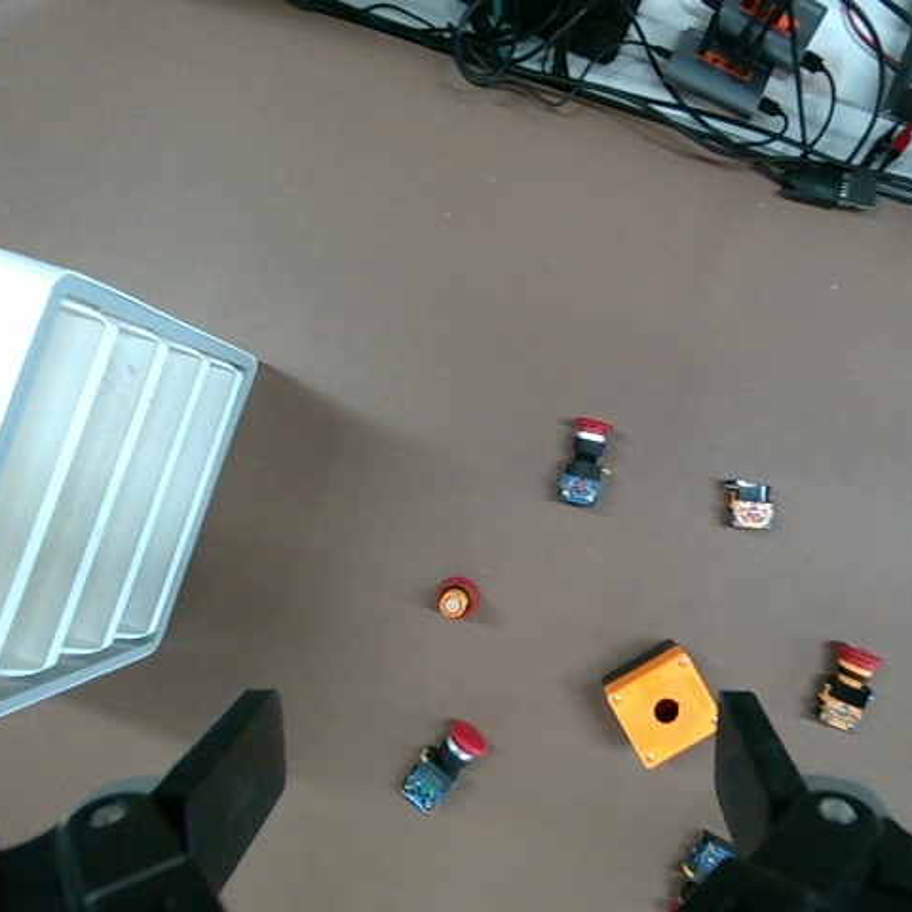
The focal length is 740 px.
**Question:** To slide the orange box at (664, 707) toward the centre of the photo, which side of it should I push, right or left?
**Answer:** right

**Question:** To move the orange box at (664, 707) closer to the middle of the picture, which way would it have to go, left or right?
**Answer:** left

